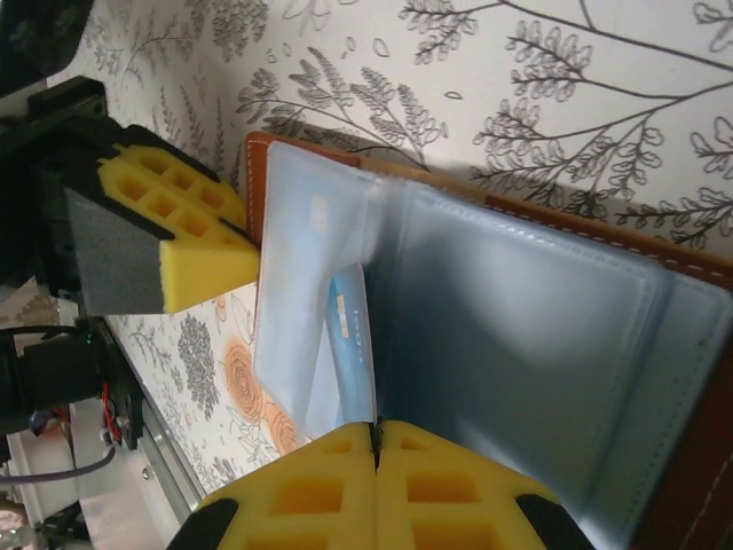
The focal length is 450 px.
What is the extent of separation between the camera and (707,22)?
0.069m

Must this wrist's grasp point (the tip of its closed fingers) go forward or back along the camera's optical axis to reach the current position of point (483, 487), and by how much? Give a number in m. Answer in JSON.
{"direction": "back", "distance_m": 0.027}

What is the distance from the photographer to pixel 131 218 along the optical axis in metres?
0.146

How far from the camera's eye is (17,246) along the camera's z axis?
0.154 m

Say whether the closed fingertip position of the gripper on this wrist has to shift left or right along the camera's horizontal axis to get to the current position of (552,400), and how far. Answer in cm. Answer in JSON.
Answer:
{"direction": "right", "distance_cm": 3.4}

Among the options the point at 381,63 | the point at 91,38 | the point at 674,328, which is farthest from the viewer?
the point at 91,38

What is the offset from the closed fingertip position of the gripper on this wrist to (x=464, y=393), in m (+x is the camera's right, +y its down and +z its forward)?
(0.021, -0.008, 0.009)

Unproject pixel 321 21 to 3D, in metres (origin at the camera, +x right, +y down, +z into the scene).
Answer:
(-0.015, -0.078, 0.137)

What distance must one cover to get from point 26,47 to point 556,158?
0.144 metres

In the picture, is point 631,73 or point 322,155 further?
point 322,155

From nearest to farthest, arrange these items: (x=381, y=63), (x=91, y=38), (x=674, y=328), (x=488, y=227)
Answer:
(x=674, y=328) < (x=488, y=227) < (x=381, y=63) < (x=91, y=38)

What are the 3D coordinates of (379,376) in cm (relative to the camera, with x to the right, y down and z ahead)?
(0.3, 2.8, 12.5)

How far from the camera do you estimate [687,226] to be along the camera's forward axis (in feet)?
0.245

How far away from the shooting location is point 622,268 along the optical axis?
2.88 inches

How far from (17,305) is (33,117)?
63.3 cm

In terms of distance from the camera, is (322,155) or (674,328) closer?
(674,328)

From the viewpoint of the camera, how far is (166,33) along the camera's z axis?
0.229 metres

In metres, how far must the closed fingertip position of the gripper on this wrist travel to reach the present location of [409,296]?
0.037

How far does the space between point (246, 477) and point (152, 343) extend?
0.296 m

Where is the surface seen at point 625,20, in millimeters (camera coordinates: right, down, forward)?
(45, -44, 77)

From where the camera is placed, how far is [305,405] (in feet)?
0.503

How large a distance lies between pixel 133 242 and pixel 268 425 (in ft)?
0.336

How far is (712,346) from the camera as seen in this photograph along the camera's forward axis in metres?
0.066

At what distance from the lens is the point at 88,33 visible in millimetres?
345

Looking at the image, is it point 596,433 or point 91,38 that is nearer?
point 596,433

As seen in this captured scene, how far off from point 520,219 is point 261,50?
0.126 m

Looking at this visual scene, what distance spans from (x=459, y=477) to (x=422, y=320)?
0.147 feet
